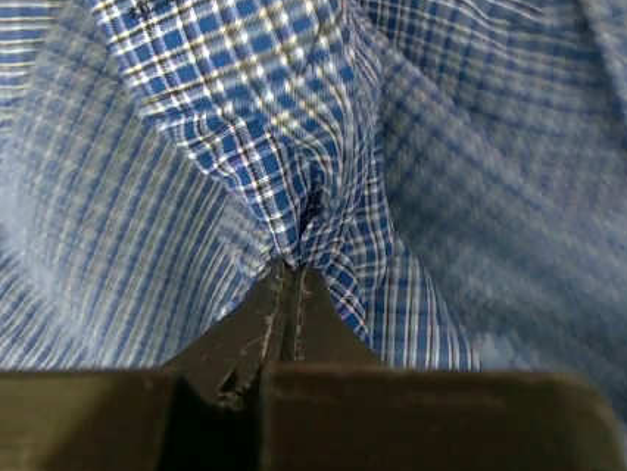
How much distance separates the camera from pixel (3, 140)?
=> 0.206 m.
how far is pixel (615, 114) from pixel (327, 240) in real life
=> 0.106 m.
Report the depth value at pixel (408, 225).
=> 0.203 m.
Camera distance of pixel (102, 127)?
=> 0.201 m.
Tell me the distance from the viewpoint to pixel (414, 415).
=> 0.033 m.
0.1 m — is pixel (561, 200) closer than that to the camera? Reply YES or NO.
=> NO.
